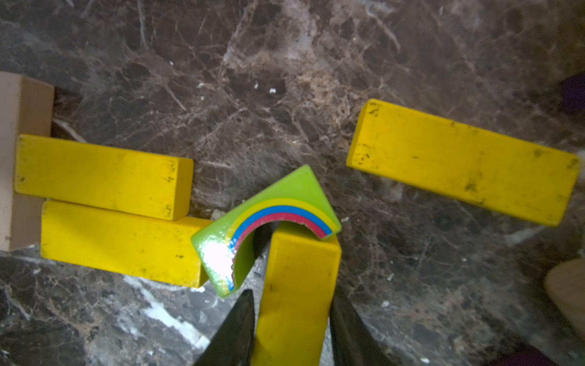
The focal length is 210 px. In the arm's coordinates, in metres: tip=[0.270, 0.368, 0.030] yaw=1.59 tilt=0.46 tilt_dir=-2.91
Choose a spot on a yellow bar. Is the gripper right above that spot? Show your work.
Yellow bar: pixel (297, 269)
Going straight down, the gripper lands at: (292, 298)
Offset right in the picture ≈ 0.003 m
Offset up in the picture ≈ 0.018 m
Picture right, in the arm's axes = (cos(yaw), sin(yaw)) = (cos(1.59), sin(1.59)) = (-0.019, 1.000)
Picture up, in the arm's axes = (-sin(yaw), cos(yaw)) = (-1.000, -0.019)
Move = offset right · picture right + offset up · picture up = 0.003 · (-0.019, 1.000) + 0.018 · (-1.000, -0.019) = (-0.018, 0.003) m
Goal = tip + move = (0.270, 0.368) + (-0.018, 0.003) = (0.252, 0.371) m
Distance to move = √((-0.018)² + 0.003²) = 0.018 m
Lined up (within 0.02 m)? 0.018 < 0.02, so yes
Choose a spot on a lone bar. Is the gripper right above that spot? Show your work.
Lone bar: pixel (462, 161)
Going straight down, the gripper lands at: (292, 298)
Offset right in the picture ≈ 0.073 m
Offset up in the picture ≈ 0.060 m
Picture right, in the arm's axes = (cos(yaw), sin(yaw)) = (cos(1.59), sin(1.59)) = (-0.019, 1.000)
Picture up, in the arm's axes = (-sin(yaw), cos(yaw)) = (-1.000, -0.019)
Move = offset right · picture right + offset up · picture up = 0.073 · (-0.019, 1.000) + 0.060 · (-1.000, -0.019) = (-0.061, 0.072) m
Goal = tip + move = (0.270, 0.368) + (-0.061, 0.072) = (0.209, 0.440) m
Distance to move = √((-0.061)² + 0.072²) = 0.094 m
Lined up (within 0.02 m)? 0.094 ≥ 0.02, so no
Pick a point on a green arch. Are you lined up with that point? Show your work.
Green arch: pixel (289, 187)
Going straight down, the gripper lands at: (292, 298)
Offset right in the picture ≈ 0.000 m
Offset up in the picture ≈ 0.049 m
Picture right, in the arm's axes = (cos(yaw), sin(yaw)) = (cos(1.59), sin(1.59)) = (-0.019, 1.000)
Picture up, in the arm's axes = (-sin(yaw), cos(yaw)) = (-1.000, -0.019)
Move = offset right · picture right + offset up · picture up = 0.000 · (-0.019, 1.000) + 0.049 · (-1.000, -0.019) = (-0.049, -0.001) m
Goal = tip + move = (0.270, 0.368) + (-0.049, -0.001) = (0.221, 0.367) m
Distance to move = √((-0.049)² + (-0.001)²) = 0.049 m
Lined up (within 0.02 m)? 0.049 ≥ 0.02, so no
